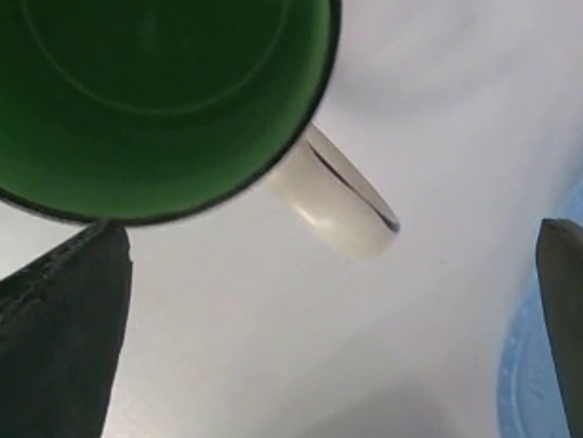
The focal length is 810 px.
How far is the surface at [482, 208] from me, looking through this camera? Reply in plain English. -> Approximately 0.312 metres.
Between the surface at [329, 295] and the surface at [465, 70], how far is it? Reply in plain English. -> Straight line: 0.101 metres.
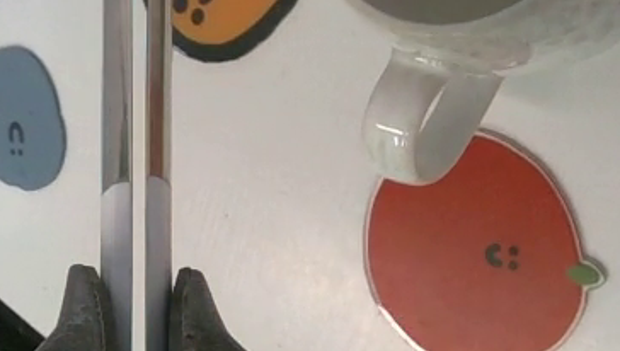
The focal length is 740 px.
How far is the surface at [585, 220] from me, looking through this camera? Reply in plain English. -> Approximately 0.265 metres.
Between the surface at [336, 50] and the surface at [387, 288], how far is it? Reply in plain English. -> Straight line: 0.097 metres.
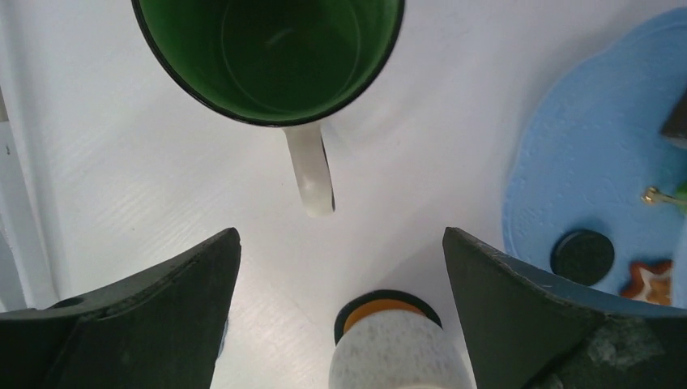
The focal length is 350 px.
How far is the surface at [410, 265] from me, looking through this camera? Reply in plain English. -> Approximately 0.273 metres.
Between the surface at [117, 168] and the surface at [406, 147], how far is it? Reply in plain English. -> Straight line: 0.206 metres.
